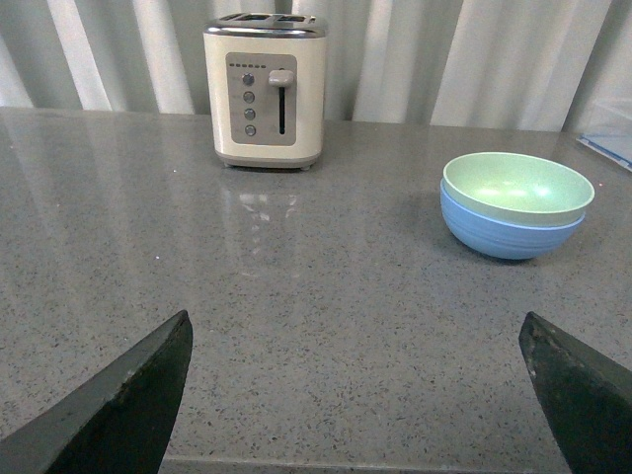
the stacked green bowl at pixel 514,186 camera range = 44.2cm.
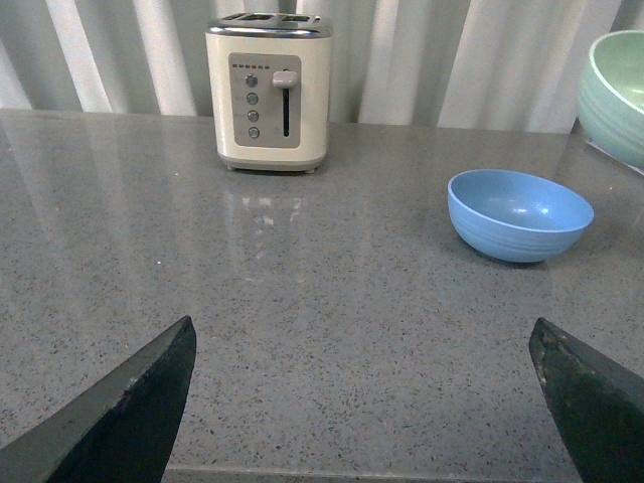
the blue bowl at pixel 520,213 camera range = 44.1cm.
